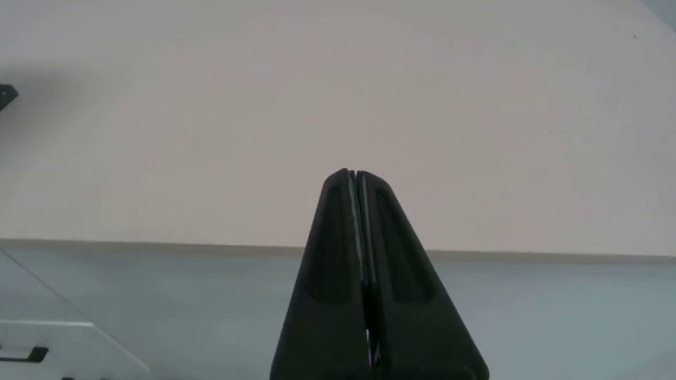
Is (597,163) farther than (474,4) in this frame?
No

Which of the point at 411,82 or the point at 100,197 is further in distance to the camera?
the point at 411,82

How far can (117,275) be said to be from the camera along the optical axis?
0.392 metres

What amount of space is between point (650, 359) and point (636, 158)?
309 millimetres

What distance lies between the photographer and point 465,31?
50.9cm

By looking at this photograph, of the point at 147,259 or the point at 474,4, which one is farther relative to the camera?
the point at 474,4

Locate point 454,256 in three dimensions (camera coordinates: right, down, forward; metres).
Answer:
(0.096, 0.055, 0.323)

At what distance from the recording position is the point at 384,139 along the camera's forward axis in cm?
38.0

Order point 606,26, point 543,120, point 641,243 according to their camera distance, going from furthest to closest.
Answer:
1. point 606,26
2. point 543,120
3. point 641,243

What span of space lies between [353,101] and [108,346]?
535 mm

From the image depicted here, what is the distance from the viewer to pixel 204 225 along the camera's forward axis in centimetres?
32.5

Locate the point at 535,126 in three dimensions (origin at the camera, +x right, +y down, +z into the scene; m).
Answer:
(0.199, -0.065, 0.396)

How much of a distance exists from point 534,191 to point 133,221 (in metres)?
0.354

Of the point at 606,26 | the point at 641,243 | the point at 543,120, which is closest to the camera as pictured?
the point at 641,243

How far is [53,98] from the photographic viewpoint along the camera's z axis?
41.7 cm

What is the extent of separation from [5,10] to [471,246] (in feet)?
2.401

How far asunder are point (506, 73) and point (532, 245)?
0.223 meters

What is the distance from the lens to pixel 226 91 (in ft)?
1.394

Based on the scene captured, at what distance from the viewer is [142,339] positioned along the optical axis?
21.71 inches

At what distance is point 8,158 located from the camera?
368 mm

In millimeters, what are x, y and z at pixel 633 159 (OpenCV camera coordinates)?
(281, -29, 373)

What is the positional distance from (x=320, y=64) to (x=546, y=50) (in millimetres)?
277

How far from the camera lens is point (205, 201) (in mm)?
336
